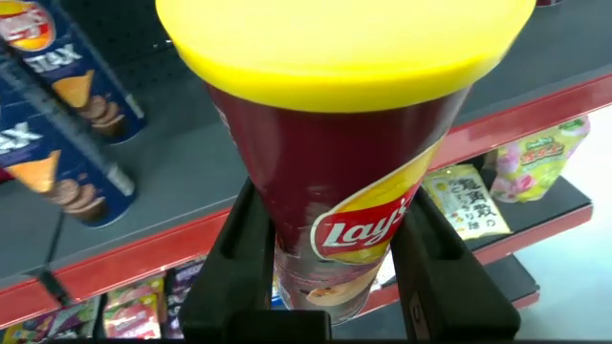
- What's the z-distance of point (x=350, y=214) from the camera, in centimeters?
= 6.9
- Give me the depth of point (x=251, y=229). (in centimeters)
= 8.7
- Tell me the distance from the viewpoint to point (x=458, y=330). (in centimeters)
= 6.4
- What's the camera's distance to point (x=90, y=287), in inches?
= 12.0
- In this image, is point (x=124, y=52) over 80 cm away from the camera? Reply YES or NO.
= NO
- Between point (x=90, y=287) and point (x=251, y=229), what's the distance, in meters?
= 0.308
